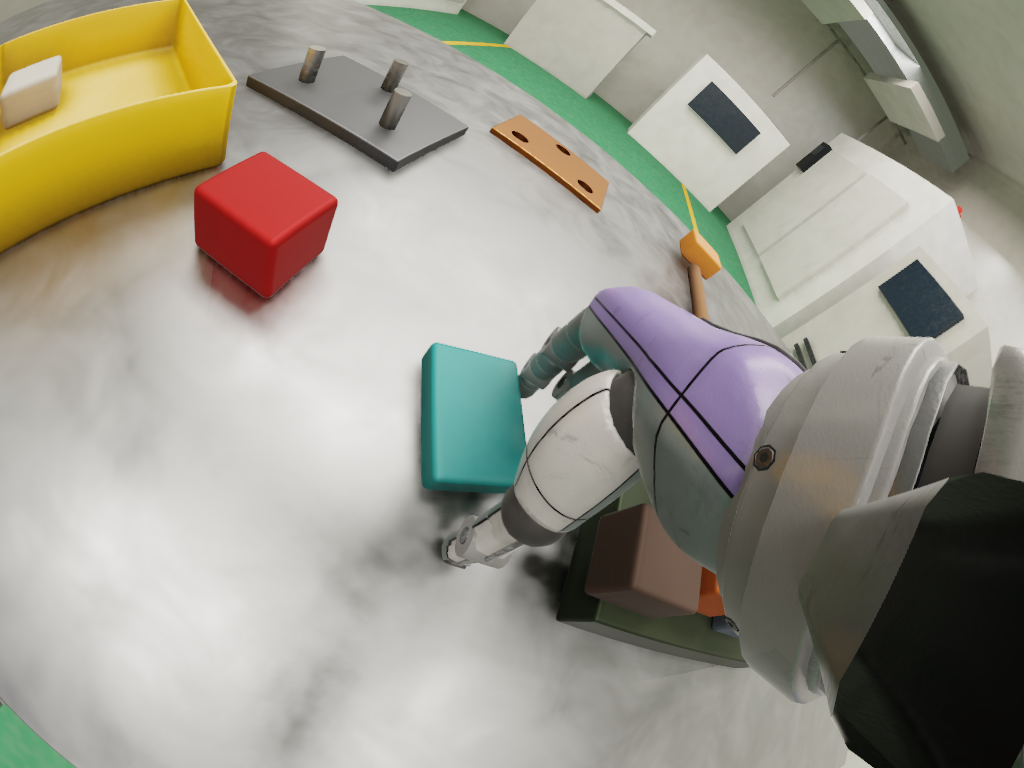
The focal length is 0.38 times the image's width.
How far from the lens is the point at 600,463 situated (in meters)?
0.088

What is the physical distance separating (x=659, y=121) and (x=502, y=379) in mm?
6872

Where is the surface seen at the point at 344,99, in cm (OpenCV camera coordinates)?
(-14.4, -24.5, 25.3)

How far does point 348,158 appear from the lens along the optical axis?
0.784 feet

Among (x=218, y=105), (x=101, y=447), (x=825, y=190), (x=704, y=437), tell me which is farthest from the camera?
(x=825, y=190)

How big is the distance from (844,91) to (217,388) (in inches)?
380.16

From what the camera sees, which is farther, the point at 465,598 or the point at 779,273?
the point at 779,273

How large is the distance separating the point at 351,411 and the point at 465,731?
0.153 metres

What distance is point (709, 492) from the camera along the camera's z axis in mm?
57

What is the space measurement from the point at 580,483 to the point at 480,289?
0.599 feet

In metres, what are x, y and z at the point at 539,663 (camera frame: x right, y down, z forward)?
(0.013, 0.134, 0.154)

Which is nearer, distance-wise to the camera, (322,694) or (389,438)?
(322,694)

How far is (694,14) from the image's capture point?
433.2cm

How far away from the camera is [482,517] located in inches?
5.02

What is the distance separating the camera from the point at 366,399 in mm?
172

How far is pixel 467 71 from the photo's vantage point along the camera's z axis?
0.476 m

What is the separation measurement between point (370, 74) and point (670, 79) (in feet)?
27.137

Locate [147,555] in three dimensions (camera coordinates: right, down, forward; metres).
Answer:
(-0.134, 0.063, 0.089)

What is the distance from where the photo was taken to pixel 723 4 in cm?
395.2

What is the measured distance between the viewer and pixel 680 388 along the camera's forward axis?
70mm

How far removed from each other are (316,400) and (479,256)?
0.157 m

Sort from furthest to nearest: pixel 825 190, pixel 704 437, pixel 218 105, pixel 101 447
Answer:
1. pixel 825 190
2. pixel 218 105
3. pixel 101 447
4. pixel 704 437

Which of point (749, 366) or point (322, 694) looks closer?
point (749, 366)
